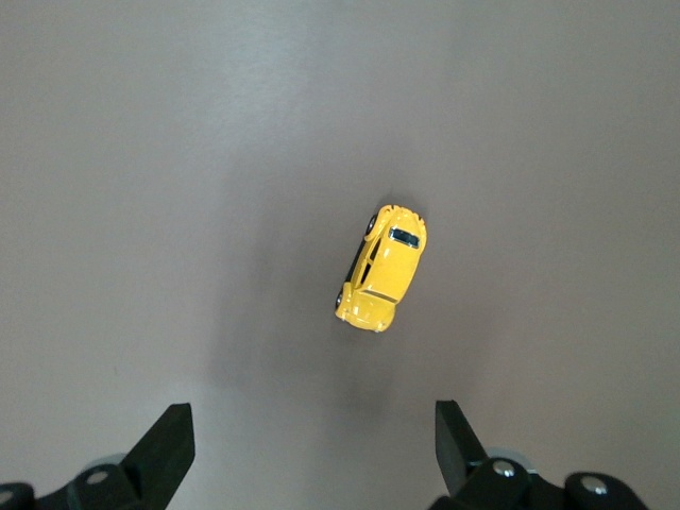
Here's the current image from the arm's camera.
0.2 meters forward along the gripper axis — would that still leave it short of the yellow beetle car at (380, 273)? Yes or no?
no
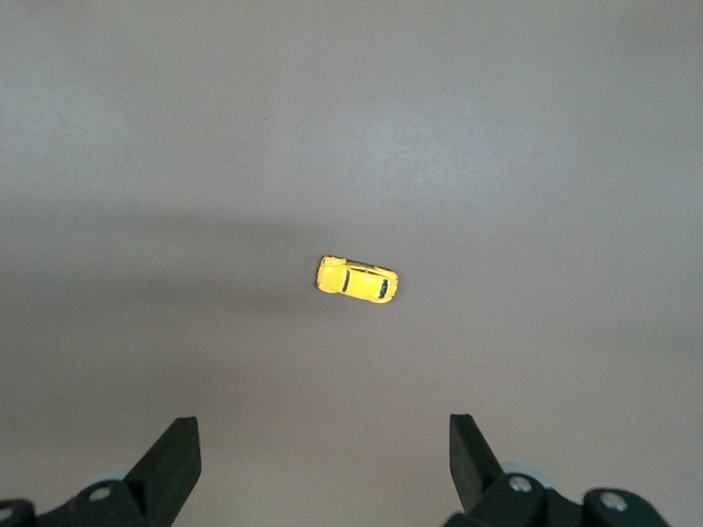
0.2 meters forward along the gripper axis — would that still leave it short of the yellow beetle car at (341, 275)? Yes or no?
yes
